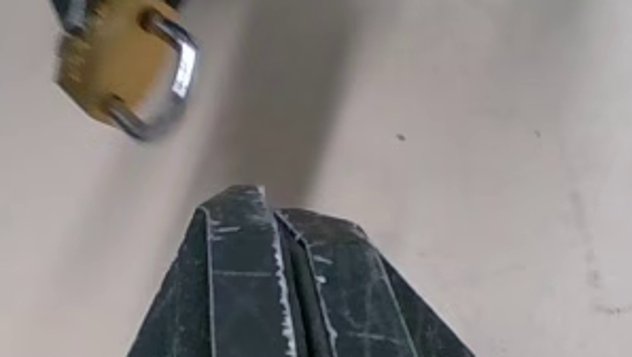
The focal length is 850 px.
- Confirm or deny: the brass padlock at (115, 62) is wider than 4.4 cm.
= no
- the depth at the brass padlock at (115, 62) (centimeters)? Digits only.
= 15.5
